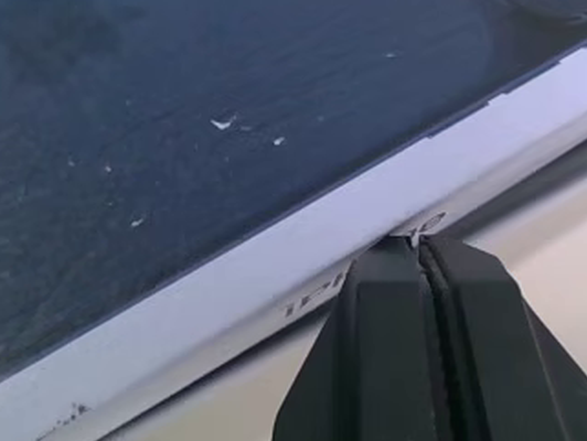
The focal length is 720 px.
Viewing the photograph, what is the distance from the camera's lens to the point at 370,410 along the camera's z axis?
6.2 cm

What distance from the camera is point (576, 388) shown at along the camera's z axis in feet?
0.22

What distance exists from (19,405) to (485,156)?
0.07 m

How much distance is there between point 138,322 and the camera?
0.09 m

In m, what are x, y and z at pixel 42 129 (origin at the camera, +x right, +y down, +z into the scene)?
(-0.032, -0.012, 0.095)

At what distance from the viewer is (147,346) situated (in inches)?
3.46

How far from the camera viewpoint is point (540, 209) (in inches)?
4.90

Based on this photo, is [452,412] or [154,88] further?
[154,88]

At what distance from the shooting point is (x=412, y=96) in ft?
0.32

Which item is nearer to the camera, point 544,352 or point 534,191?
point 544,352

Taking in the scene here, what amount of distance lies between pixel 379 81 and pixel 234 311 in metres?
0.04

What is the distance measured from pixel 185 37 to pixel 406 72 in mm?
31

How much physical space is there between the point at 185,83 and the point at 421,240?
0.123 ft

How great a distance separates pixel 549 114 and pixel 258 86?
41mm

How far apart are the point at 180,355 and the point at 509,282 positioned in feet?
0.13

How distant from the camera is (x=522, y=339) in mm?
70

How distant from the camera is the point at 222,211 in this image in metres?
0.09

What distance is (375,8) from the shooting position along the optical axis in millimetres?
102

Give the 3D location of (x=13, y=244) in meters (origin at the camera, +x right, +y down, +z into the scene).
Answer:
(-0.034, 0.003, 0.090)

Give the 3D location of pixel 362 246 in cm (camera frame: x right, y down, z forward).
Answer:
(0.9, 0.3, 9.4)
